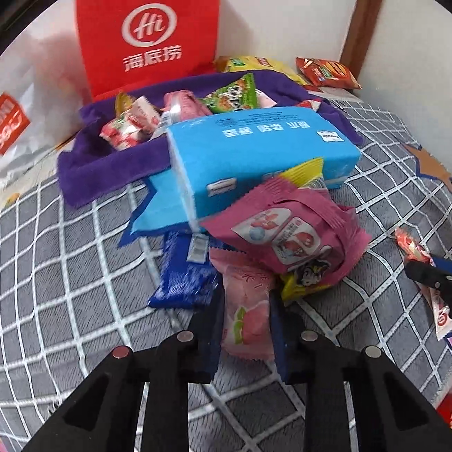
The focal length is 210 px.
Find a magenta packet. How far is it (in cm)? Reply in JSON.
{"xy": [283, 225], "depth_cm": 10.4}
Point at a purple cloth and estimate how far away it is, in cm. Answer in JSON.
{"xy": [93, 170], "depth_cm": 15.5}
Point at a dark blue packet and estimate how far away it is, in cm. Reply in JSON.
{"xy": [188, 275], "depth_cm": 13.3}
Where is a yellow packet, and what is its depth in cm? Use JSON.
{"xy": [225, 63], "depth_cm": 31.6}
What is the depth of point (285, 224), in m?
0.104
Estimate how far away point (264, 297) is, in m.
0.113
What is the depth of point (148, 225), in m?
0.167
